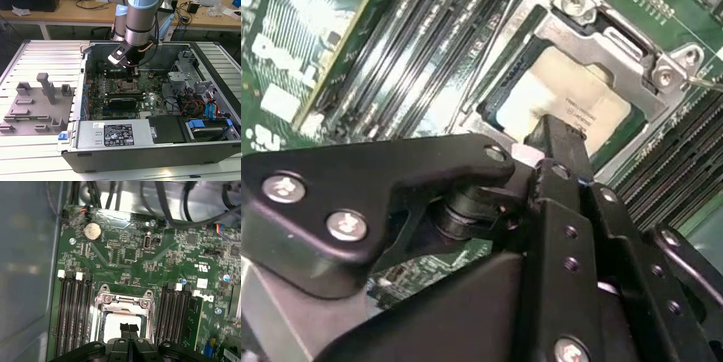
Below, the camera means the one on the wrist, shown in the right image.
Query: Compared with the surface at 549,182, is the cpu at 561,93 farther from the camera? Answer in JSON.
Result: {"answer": true}
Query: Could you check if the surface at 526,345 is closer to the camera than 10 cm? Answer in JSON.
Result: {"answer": true}
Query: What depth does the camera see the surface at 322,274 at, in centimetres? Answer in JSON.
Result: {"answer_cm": 6.7}
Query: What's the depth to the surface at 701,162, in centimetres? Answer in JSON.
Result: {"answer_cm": 18.5}
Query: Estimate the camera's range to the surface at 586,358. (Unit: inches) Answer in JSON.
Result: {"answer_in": 2.5}
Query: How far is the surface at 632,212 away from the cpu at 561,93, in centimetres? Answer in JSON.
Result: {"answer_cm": 6.8}
